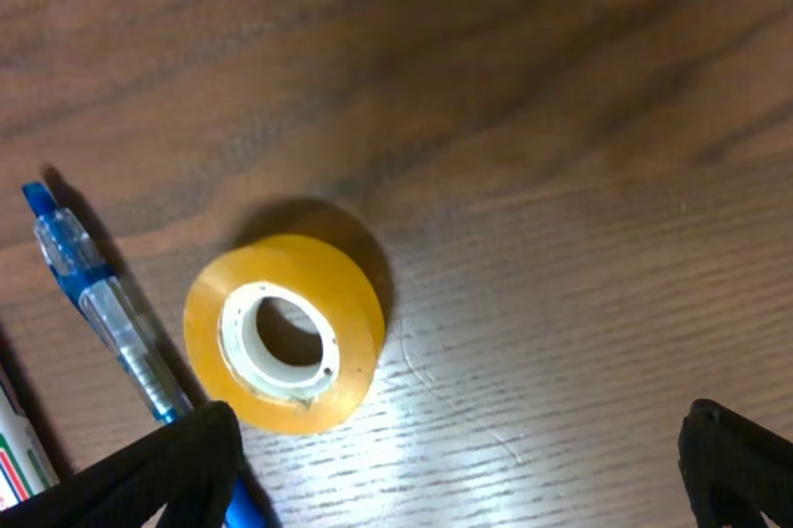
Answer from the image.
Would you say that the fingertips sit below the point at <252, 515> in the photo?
no
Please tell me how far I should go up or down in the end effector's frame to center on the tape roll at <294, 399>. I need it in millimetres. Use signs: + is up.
-22
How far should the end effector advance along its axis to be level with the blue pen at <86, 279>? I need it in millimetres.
52
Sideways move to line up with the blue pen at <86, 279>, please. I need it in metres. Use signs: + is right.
-0.108
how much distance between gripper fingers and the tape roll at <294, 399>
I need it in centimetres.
6.4
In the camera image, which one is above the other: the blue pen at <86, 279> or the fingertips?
the blue pen at <86, 279>
